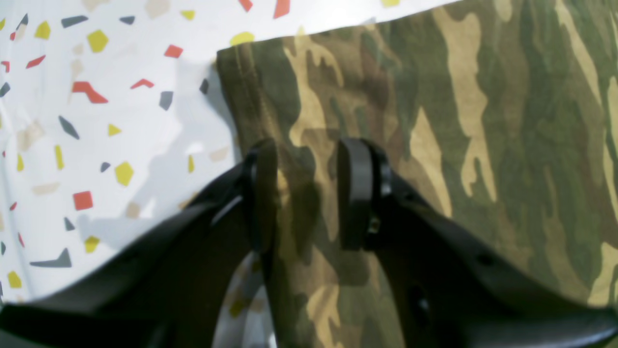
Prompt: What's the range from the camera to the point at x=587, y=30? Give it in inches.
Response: 4.9 inches.

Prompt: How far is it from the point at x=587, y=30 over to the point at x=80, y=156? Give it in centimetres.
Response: 26.4 centimetres.

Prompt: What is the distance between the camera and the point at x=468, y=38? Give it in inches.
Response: 4.9 inches.

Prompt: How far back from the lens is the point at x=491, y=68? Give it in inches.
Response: 4.9 inches.

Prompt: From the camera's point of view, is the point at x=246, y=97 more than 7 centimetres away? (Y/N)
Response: Y.

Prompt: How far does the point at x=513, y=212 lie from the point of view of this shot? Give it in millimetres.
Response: 127 millimetres.

